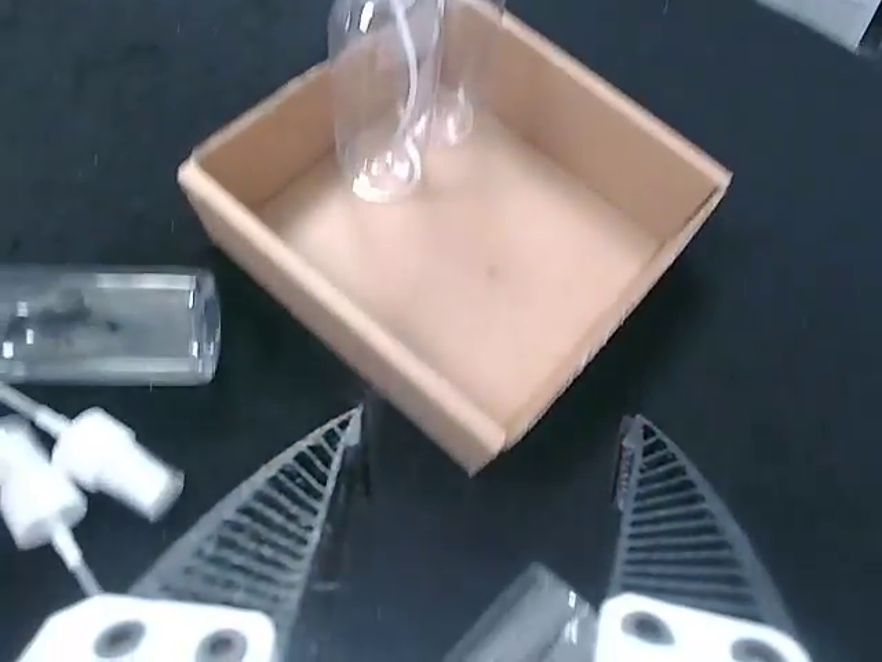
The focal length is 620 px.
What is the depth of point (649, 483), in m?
0.099
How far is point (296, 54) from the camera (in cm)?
31.7
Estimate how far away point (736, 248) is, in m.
0.287
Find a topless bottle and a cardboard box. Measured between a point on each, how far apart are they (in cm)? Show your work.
Topless bottle: at (104, 324), depth ~ 22.8 cm
Cardboard box: at (332, 324), depth ~ 22.8 cm
Offset in the image plane ~ 8.2 cm
Depth offset = 22.8 - 22.8 = 0.0 cm
Straight-line distance = sqrt(offset in the image plane**2 + depth offset**2) = sqrt(8.2**2 + 0.0**2) = 8.2 cm
